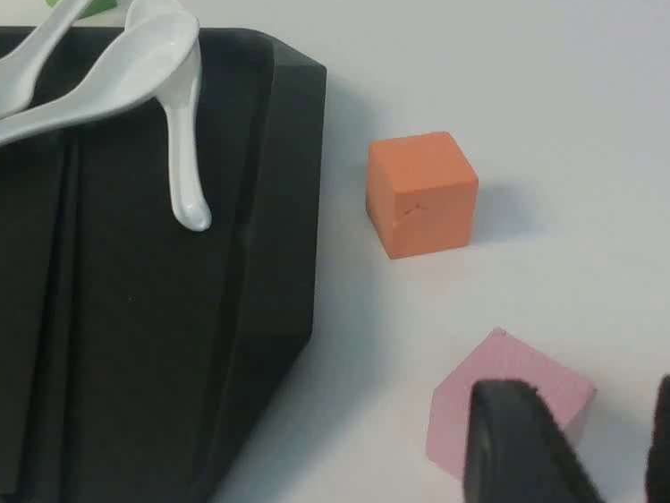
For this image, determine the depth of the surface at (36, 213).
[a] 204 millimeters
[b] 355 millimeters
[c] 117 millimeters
[b]
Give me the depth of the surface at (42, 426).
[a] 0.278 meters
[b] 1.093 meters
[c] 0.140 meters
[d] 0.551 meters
[a]
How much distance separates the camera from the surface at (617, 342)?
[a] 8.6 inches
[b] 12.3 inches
[b]
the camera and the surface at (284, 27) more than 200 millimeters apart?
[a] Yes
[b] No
[a]
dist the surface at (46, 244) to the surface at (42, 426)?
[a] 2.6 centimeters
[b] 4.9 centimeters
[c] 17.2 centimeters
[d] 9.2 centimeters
[d]
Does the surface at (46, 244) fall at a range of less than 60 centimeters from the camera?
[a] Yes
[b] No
[a]
